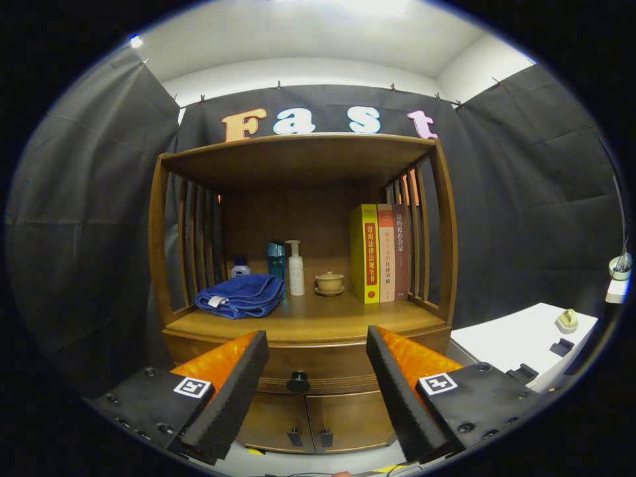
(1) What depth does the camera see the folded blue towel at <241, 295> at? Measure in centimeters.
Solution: 47.4
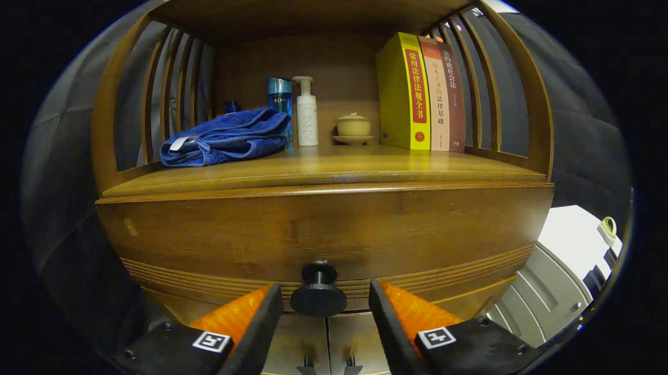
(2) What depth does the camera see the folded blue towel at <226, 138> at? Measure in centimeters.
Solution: 25.8
